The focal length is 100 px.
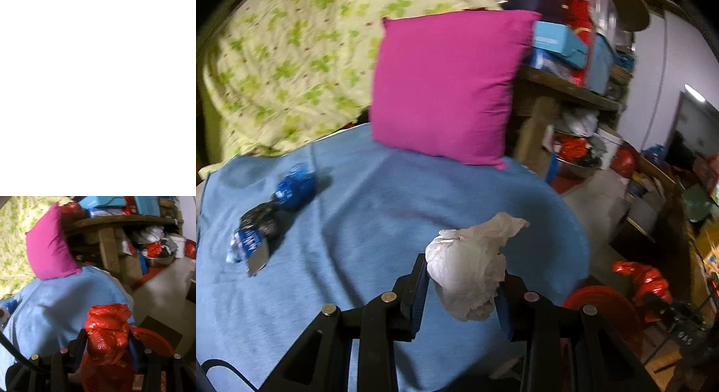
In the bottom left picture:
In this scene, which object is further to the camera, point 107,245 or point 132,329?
point 107,245

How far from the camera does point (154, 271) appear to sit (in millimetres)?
1048

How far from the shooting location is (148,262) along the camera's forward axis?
1.08 metres

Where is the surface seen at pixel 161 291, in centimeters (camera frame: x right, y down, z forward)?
(56.7, -3.3, 79.1)

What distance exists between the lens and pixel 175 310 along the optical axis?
23.61 inches

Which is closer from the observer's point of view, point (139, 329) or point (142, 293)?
point (139, 329)

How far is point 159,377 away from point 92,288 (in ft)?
1.10

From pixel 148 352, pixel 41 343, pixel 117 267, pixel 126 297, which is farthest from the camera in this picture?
pixel 117 267

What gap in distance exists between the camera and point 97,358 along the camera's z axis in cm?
8.7

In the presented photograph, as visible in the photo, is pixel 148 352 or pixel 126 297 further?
pixel 126 297

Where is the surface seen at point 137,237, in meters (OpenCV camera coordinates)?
(0.428, -0.644, 0.948)

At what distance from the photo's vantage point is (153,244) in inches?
35.79

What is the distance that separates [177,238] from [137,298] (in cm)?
122.8

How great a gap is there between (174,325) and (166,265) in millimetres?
845

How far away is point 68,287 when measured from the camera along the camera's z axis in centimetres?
39.8

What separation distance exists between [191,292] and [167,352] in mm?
696

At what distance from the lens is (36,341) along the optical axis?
0.24 meters

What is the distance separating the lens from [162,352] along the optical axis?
0.643ft

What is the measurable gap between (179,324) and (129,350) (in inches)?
26.96

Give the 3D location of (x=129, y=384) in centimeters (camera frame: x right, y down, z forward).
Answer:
(8.5, 25.3, 19.1)

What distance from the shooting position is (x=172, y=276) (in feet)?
2.93

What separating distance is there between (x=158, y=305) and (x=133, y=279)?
34.6cm

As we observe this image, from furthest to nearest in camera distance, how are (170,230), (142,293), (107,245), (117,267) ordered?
(170,230) > (142,293) > (117,267) > (107,245)
